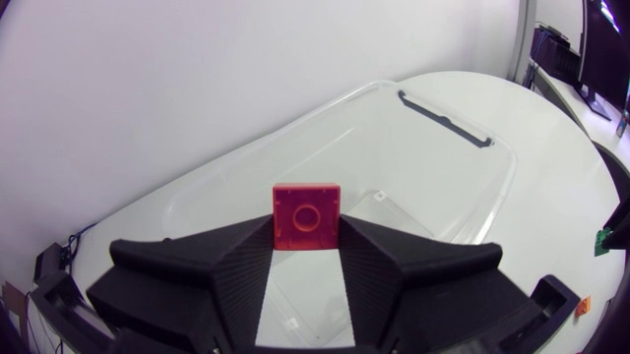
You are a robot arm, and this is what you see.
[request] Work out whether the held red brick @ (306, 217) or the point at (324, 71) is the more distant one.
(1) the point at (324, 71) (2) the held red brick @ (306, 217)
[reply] (1)
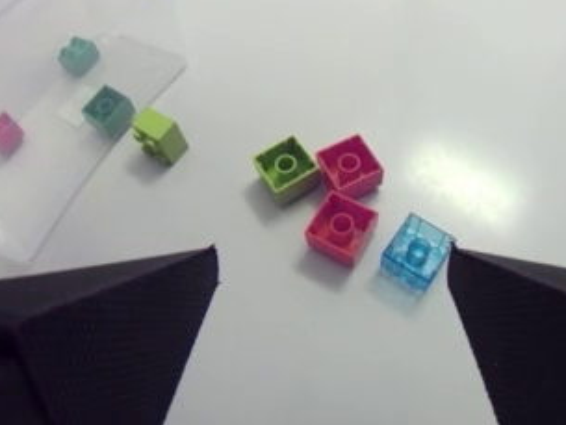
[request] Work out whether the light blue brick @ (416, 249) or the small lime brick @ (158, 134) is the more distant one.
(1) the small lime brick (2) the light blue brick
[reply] (1)
